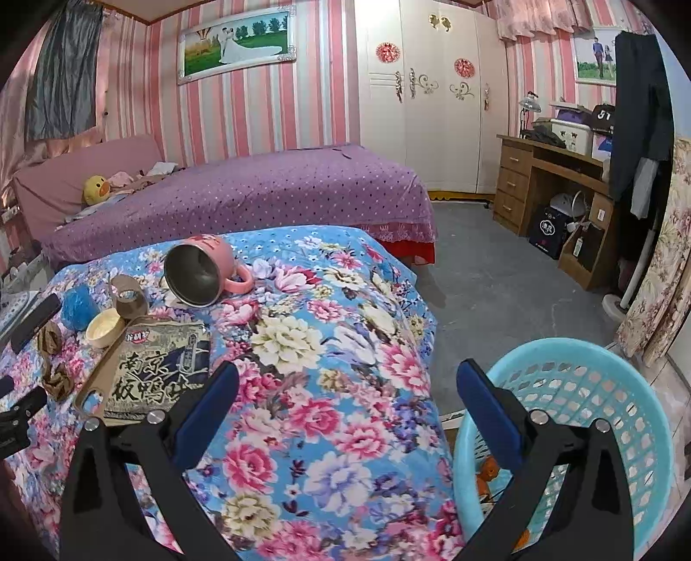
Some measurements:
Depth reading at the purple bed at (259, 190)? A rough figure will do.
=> 88 centimeters
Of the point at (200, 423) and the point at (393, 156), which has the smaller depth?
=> the point at (200, 423)
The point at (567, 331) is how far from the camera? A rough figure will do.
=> 83 centimeters
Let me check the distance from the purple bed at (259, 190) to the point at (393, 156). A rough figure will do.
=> 162 centimeters
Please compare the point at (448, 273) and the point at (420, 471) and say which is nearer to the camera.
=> the point at (420, 471)
